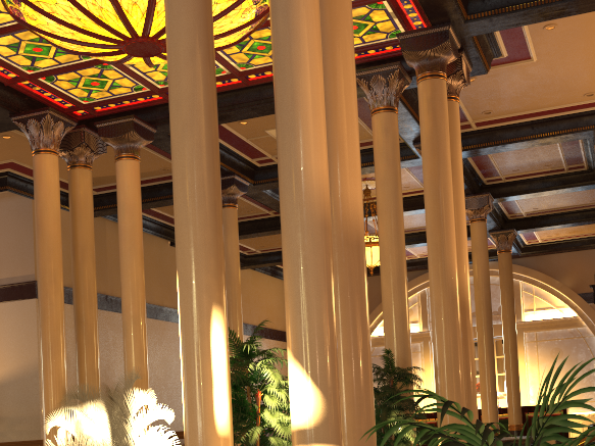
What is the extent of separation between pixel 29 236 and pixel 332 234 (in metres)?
11.7

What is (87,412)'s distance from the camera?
12.3m

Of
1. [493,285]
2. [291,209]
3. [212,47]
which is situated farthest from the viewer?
[493,285]

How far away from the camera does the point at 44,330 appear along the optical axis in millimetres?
12453

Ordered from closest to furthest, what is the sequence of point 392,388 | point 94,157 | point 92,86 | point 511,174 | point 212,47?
1. point 212,47
2. point 392,388
3. point 92,86
4. point 94,157
5. point 511,174

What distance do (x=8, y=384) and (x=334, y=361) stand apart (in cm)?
1247

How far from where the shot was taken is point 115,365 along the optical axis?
1913 cm

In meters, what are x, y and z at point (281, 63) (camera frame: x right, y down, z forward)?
(-0.12, -1.07, 6.42)

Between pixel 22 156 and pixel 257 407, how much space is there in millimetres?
10486

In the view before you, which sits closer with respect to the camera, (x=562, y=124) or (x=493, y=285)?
(x=562, y=124)

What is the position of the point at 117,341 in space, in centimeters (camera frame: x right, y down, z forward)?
(-388, 258, 1937)

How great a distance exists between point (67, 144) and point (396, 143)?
499 cm

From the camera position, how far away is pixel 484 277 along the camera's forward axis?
18.7 metres

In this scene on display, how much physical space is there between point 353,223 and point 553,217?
55.2ft

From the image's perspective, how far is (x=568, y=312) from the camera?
26.3 meters

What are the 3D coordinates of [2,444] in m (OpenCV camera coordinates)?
(-5.56, 4.19, 16.67)

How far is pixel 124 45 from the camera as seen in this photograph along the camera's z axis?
1033 centimetres

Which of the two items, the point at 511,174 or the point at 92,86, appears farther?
the point at 511,174

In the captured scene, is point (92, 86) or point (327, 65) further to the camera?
point (92, 86)

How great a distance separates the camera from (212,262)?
6.40 meters

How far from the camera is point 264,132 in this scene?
15381 mm

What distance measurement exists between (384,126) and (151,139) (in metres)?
3.75

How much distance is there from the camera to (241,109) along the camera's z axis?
44.1ft
